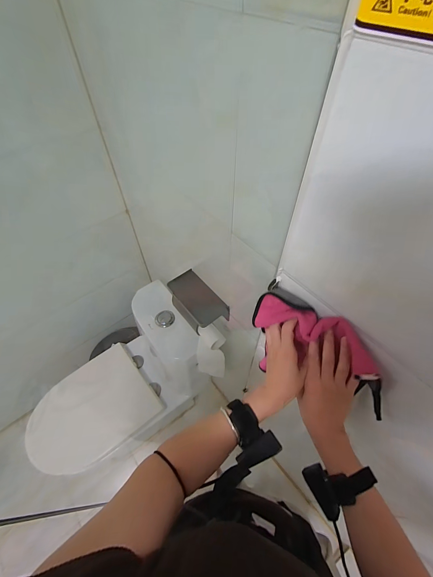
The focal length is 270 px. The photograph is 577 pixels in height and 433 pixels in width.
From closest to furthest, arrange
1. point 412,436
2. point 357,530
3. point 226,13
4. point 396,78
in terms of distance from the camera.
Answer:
point 396,78 < point 226,13 < point 357,530 < point 412,436

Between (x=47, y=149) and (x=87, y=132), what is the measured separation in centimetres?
13.8

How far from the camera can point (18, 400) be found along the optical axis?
1.279 meters

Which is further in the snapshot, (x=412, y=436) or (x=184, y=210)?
(x=184, y=210)

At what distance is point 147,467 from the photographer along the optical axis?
36.1 centimetres

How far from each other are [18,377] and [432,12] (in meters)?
1.581

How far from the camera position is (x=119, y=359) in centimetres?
114.7

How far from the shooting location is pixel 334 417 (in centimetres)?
42.6

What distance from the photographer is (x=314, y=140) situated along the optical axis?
0.945ft

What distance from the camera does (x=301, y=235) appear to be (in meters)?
0.379

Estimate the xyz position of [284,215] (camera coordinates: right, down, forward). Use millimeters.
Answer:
(96, -102, 376)

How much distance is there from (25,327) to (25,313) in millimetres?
69

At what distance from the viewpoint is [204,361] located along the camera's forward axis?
919 mm

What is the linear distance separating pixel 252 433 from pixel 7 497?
1.477m

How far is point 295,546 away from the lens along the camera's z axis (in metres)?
0.378

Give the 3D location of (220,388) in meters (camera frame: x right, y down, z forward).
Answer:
(0.025, 0.554, 1.473)

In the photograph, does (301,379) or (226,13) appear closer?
(226,13)

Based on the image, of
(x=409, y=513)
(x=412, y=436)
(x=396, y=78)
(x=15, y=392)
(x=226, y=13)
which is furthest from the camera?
(x=15, y=392)

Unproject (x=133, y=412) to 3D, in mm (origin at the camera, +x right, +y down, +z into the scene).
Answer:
(-339, 514, 1099)

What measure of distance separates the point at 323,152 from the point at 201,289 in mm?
520

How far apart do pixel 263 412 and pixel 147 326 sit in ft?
1.990

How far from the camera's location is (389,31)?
20.0cm

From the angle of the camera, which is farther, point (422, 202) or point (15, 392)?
point (15, 392)
